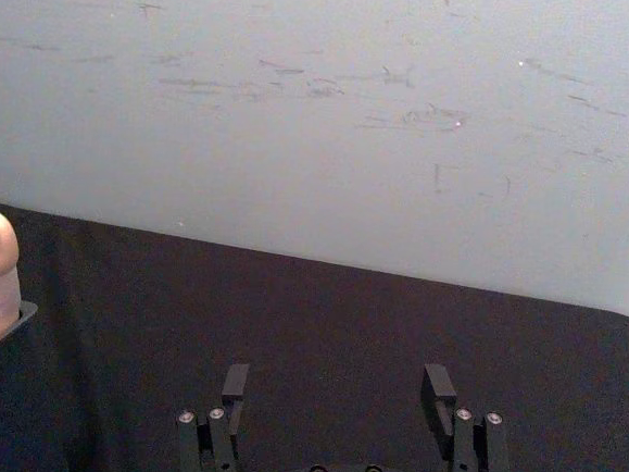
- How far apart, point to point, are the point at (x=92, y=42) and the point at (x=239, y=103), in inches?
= 5.7
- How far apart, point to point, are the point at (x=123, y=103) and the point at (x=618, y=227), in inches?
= 18.5
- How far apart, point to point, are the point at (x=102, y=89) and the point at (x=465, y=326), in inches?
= 15.7
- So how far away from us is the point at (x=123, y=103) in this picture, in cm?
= 41.3
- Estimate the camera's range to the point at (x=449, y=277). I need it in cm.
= 42.8
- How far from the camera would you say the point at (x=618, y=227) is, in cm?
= 37.2
